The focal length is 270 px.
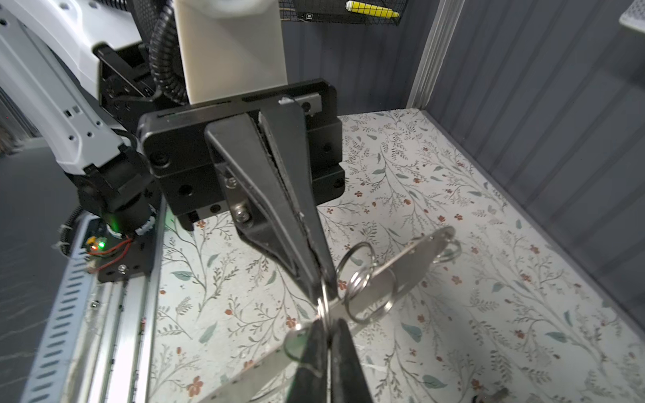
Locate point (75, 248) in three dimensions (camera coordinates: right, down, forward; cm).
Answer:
(-39.8, 6.9, 45.3)

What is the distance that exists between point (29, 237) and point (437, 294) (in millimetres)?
673

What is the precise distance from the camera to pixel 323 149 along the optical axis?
167 millimetres

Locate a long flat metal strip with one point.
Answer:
(413, 264)

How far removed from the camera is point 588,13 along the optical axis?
429 millimetres

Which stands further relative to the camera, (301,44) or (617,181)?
(301,44)

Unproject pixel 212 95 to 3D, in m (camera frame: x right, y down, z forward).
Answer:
(-0.056, -0.052, 0.137)

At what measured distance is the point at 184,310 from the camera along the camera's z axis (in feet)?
1.340

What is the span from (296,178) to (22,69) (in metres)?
0.384

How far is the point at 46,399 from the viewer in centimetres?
33.5

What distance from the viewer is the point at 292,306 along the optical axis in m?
0.422

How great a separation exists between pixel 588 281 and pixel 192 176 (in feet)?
2.190

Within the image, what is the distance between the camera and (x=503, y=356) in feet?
1.305

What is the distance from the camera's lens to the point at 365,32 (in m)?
0.670

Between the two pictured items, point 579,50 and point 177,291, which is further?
point 579,50

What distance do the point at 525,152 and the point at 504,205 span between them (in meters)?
0.122

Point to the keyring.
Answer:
(323,300)

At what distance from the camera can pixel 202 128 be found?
121 millimetres

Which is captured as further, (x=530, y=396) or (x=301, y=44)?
(x=301, y=44)
